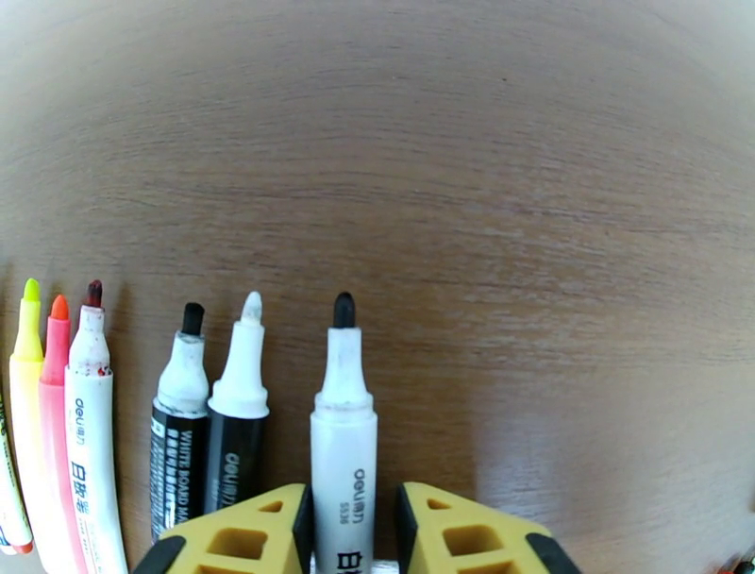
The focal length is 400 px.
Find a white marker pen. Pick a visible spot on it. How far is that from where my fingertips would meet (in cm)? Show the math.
Where the fingertips would meet: pixel (369, 494), depth ≈ 9.0 cm
White marker pen: pixel (344, 419), depth ≈ 7.9 cm
Ahead = object depth - fingertip depth = 7.9 - 9.0 = -1.1 cm
Right of the fingertips ≈ -0.5 cm
Down from the fingertips ≈ -2.4 cm
Straight-line distance = √(ahead² + right² + down²) = √((-1.1)² + (-0.5)² + (-2.4)²) = 2.7 cm
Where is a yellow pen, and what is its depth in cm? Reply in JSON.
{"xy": [27, 357], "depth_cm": 9.0}
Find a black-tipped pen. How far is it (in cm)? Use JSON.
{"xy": [344, 308], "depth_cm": 8.6}
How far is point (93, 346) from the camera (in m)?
0.087
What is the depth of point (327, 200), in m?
0.093
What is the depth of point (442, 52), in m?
0.091
